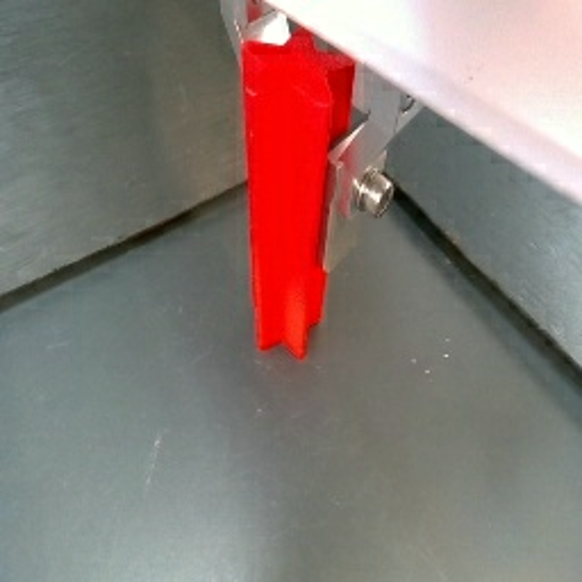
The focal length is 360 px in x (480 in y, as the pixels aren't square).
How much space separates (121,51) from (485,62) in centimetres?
18.7

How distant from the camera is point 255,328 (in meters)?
0.18

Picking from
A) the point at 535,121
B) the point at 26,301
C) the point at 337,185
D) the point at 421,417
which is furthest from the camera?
the point at 26,301

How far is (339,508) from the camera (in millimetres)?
141

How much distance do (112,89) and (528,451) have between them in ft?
0.80

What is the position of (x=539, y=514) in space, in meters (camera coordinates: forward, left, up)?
(0.143, -0.104, -0.068)

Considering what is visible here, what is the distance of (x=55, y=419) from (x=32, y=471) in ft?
0.06

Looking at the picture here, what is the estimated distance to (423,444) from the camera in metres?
0.16

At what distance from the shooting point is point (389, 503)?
0.469 ft

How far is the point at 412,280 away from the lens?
0.665 ft

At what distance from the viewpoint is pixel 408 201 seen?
0.745 ft

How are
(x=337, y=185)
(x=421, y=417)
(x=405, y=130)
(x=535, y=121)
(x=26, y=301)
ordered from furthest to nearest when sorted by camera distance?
(x=405, y=130), (x=26, y=301), (x=421, y=417), (x=337, y=185), (x=535, y=121)

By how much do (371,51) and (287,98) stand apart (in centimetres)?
3.9

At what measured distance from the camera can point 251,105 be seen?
0.11 m

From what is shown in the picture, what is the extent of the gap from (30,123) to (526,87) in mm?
205

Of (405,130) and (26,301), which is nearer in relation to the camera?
(26,301)

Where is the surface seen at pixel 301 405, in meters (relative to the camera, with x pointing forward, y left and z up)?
(0.162, -0.008, -0.038)

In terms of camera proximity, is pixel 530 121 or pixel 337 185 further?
pixel 337 185

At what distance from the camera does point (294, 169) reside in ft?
0.41

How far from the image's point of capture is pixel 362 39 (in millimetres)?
79

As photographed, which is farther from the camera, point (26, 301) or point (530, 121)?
point (26, 301)

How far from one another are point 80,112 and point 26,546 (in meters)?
0.15

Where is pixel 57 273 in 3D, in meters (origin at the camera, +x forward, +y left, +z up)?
(0.191, 0.123, 0.008)
